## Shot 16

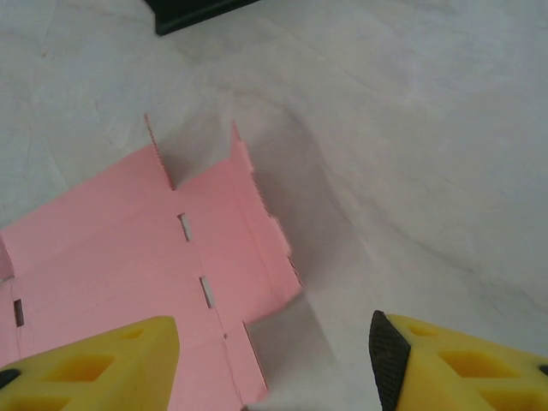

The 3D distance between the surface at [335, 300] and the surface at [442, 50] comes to 161 mm.
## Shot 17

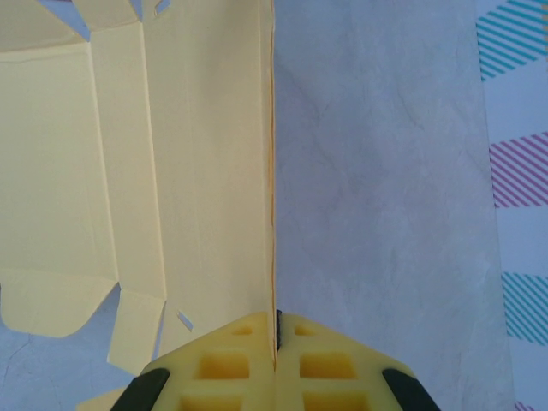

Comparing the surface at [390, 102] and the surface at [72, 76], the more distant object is the surface at [390, 102].
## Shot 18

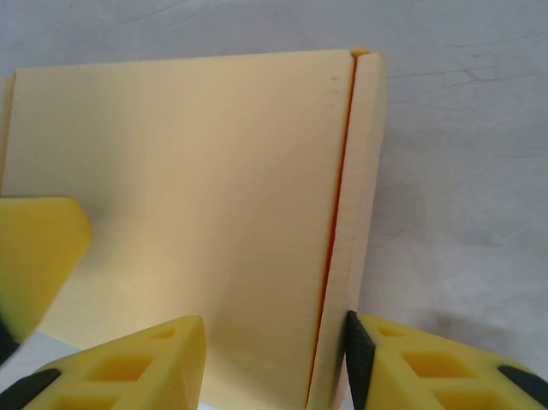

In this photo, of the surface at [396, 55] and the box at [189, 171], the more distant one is the surface at [396, 55].
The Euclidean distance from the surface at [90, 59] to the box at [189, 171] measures 121 mm.
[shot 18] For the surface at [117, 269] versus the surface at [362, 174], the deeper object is the surface at [117, 269].
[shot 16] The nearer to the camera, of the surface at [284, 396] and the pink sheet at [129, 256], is the surface at [284, 396].
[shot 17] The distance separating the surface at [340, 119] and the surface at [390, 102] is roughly 78 mm.
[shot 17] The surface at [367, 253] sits 377 mm from the camera.
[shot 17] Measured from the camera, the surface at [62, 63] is 190 mm away.
